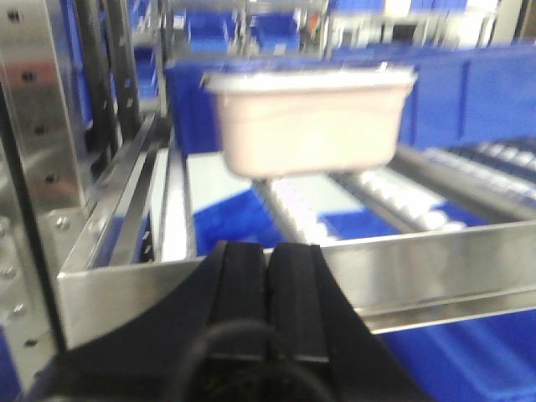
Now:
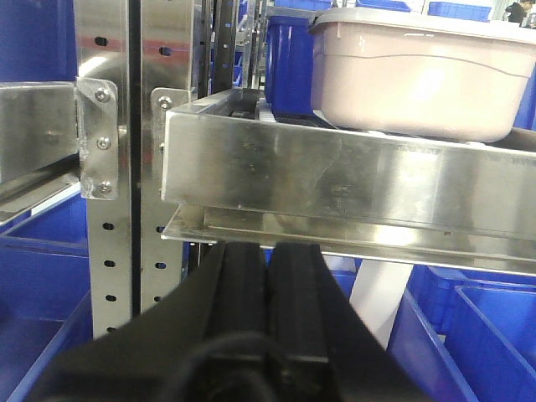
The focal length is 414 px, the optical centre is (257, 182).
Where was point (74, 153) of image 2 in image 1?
out of view
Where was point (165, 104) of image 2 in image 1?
[61, 225]
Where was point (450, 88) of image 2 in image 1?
[336, 132]
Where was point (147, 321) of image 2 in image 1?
on the gripper
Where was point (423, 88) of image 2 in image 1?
[312, 135]
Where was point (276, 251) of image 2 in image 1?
on the gripper
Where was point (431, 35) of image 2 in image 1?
[311, 90]
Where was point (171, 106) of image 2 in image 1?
[71, 227]
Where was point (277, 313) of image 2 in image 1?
on the gripper
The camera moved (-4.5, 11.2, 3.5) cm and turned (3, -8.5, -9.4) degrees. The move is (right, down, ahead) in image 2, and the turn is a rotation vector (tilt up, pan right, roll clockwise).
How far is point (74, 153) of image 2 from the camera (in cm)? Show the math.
Same point in image 1: out of view, so can't triangulate
Estimated depth: about 41.0 cm
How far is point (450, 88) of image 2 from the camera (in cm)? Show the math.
Same point in image 1: (336, 132)
Lens distortion: small
Corrected for the turn = (336, 132) rotated by (-3, 8.5, 9.4) degrees = (407, 171)
Disparity in y = 171 - 88 = 83 px
Pixels from centre = 171 - 182 = -11 px
Depth = (focal length * move down - pixels from centre * move ahead) / disparity = (414 * 11.2 - (-11) * 3.5) / 83 = (4636.8 - (-38.5)) / 83 = 4675.3 / 83 = 56.3 cm
